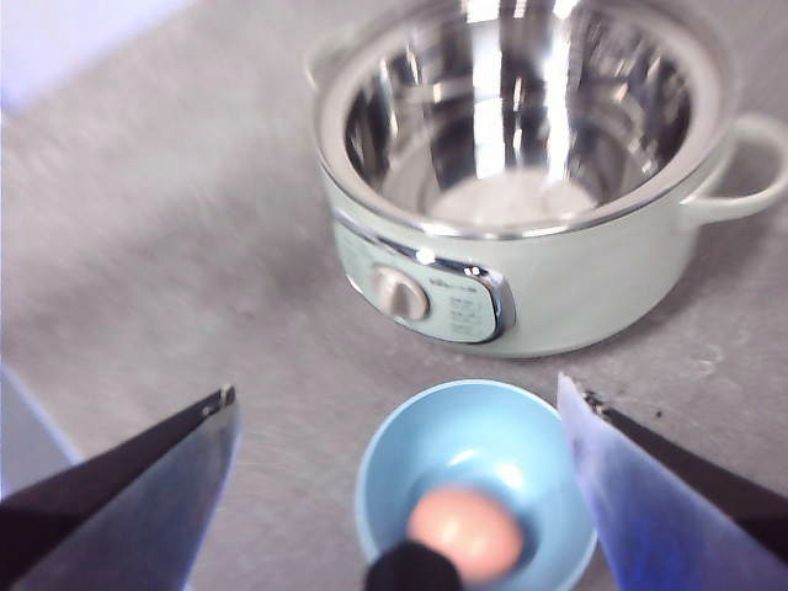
> do i go right to grab the egg seen at <467, 531>?
1: Yes
2: No
1
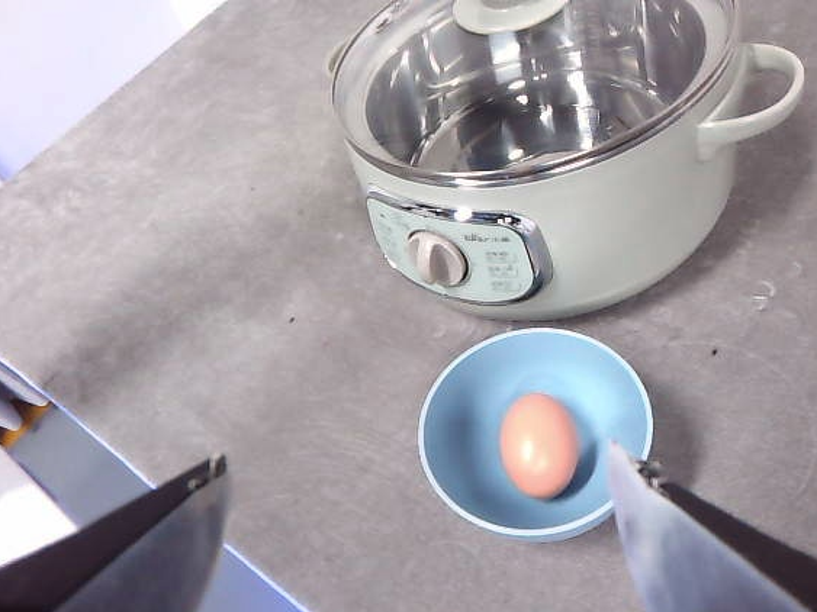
> do i go right to grab the egg?
1: No
2: Yes
2
